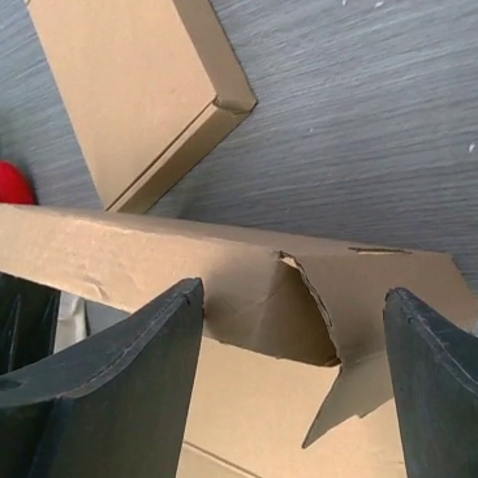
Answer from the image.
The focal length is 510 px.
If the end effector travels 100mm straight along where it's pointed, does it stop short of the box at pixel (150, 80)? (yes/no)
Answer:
Yes
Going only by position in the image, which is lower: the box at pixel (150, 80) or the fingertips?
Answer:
The fingertips
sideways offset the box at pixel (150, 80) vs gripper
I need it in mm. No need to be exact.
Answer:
Left 94mm
